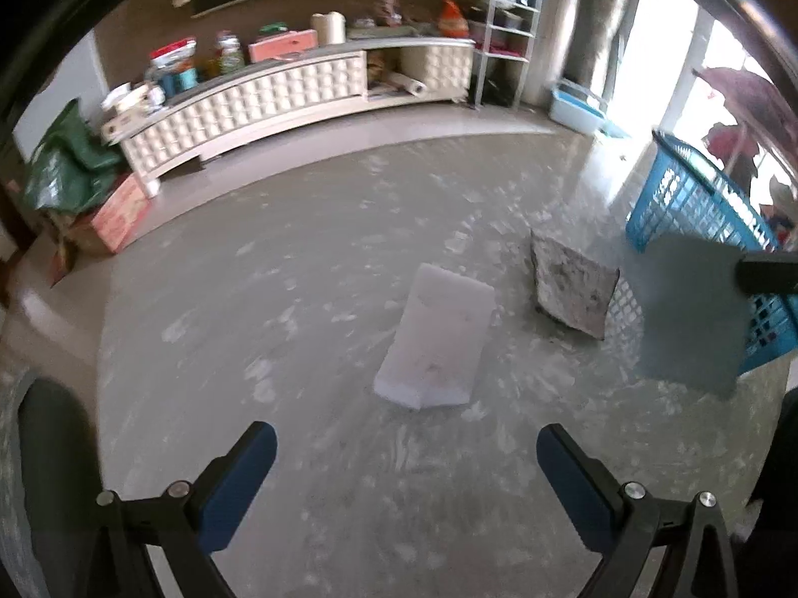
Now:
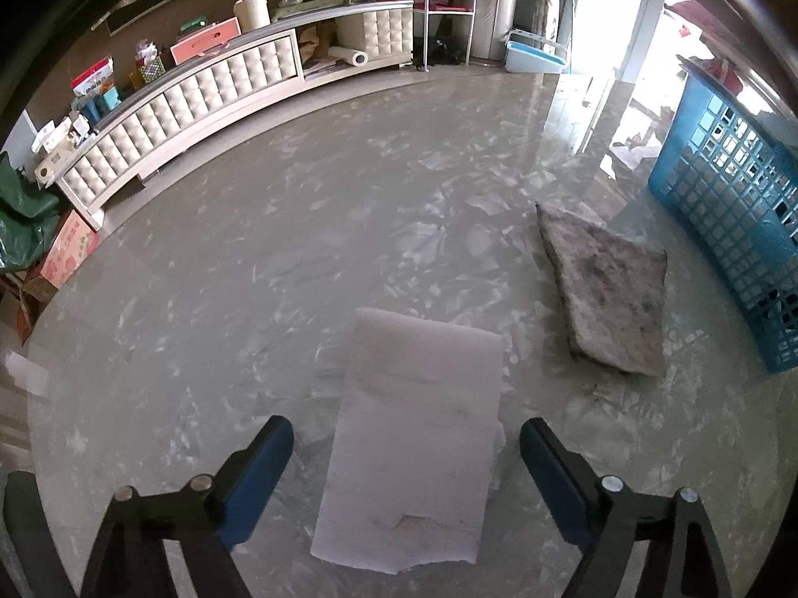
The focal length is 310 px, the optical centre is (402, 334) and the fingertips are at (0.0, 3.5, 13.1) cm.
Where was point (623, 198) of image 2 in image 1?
[600, 236]
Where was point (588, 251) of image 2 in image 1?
[558, 260]
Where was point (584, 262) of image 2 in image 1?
[554, 266]
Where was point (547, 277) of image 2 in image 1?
[530, 271]
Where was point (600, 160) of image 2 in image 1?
[591, 207]
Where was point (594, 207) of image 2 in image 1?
[574, 239]
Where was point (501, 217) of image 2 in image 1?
[508, 236]
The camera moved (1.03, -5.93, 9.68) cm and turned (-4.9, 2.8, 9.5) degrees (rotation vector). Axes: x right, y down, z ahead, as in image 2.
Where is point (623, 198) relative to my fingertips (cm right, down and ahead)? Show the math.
Match in image 1: (600, 236)
Lens distortion: too large to triangulate
Estimated depth ≈ 17.0 cm
Right of the camera ≈ 16.5 cm
Down from the camera ≈ -10.1 cm
From the fingertips = (right, down, depth) - fingertips = (16.5, -10.1, 17.0) - (0.0, 3.5, 13.1) = (16.5, -13.6, 3.9) cm
Between the fingers? no
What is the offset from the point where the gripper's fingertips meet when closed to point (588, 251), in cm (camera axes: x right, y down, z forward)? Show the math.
Match in image 1: (558, 260)
Lens distortion: significant, but it mostly cancels in the depth
Corrected for the turn = (558, 260) rotated by (4.9, -2.8, -9.5) degrees = (527, 210)
Disparity in x = 527 - 588 = -61 px
Pixels from centre = 527 - 402 = 125 px
Depth = (focal length * move right - pixels from centre * move ahead) / disparity = (310 * 1.03 - 125 * 9.68) / (-61) = (319.3 - 1210) / (-61) = -890.7 / (-61) = 14.6 cm
Right of the camera ≈ 10.4 cm
Down from the camera ≈ -4.6 cm
From the fingertips = (right, down, depth) - fingertips = (10.4, -4.6, 14.6) - (0.0, 3.5, 13.1) = (10.4, -8.1, 1.5) cm
Between the fingers? no
